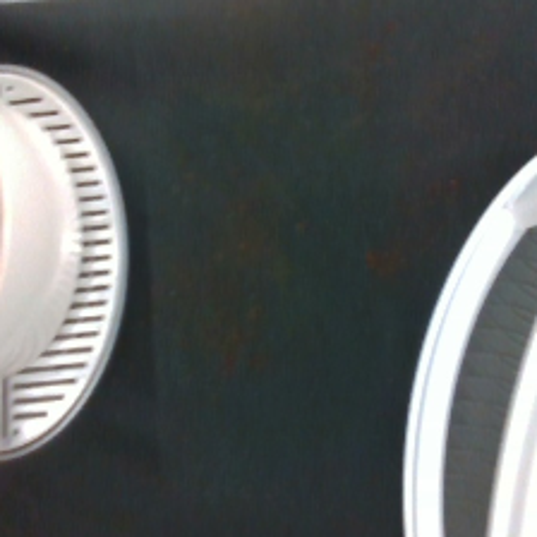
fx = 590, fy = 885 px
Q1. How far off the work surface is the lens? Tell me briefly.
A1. The lens's height over the work surface is 359mm.

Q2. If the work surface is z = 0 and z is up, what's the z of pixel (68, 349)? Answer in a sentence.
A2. Relative to the work surface, the height of pixel (68, 349) is 23mm.

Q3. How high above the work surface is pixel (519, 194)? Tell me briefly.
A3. Pixel (519, 194) is 22mm above the work surface.

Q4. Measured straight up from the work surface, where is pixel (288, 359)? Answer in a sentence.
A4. Relative to the work surface, the height of pixel (288, 359) is 0mm.

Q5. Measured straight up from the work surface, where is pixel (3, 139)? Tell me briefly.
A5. Pixel (3, 139) is 97mm above the work surface.

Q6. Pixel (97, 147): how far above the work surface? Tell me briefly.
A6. Measured up from the work surface, pixel (97, 147) is at 24mm.

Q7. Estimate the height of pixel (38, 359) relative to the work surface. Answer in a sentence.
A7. Relative to the work surface, the height of pixel (38, 359) is 24mm.

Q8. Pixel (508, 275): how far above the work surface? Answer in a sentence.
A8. Relative to the work surface, the height of pixel (508, 275) is 22mm.

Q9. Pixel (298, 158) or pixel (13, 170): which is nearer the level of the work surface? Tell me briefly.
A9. The one that's lower is pixel (298, 158).

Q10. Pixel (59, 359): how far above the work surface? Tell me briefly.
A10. Measured up from the work surface, pixel (59, 359) is at 24mm.

